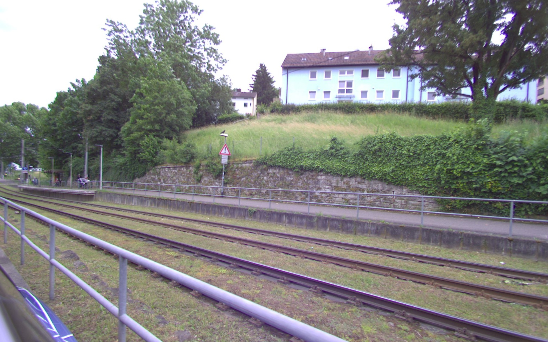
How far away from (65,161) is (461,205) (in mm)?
47365

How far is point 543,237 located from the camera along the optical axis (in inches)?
271

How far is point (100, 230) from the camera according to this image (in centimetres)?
1225

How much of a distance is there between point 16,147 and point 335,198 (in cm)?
9860

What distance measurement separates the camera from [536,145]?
869 cm

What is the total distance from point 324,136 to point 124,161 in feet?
69.6

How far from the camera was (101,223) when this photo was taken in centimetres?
1398

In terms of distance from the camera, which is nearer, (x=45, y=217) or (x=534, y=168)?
(x=534, y=168)

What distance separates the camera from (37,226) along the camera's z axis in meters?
13.3

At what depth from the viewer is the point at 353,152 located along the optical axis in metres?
13.1

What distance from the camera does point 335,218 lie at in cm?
1012

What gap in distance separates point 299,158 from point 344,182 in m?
2.88

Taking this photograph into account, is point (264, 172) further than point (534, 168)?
Yes

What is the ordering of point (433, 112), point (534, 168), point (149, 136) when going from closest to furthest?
point (534, 168)
point (433, 112)
point (149, 136)

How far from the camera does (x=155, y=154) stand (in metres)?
26.1

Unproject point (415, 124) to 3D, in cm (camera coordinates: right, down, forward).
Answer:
(1112, -334, 2176)

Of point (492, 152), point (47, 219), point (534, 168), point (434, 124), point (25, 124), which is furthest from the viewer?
point (25, 124)

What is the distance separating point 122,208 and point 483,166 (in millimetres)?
21513

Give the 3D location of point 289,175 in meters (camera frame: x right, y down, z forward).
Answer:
(1.08, 0.31, 15.27)

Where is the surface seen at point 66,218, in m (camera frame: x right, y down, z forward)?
(-11.80, 2.72, 16.51)

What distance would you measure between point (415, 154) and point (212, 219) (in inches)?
374

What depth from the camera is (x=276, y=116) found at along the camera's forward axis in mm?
33958

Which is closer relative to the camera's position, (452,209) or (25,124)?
(452,209)
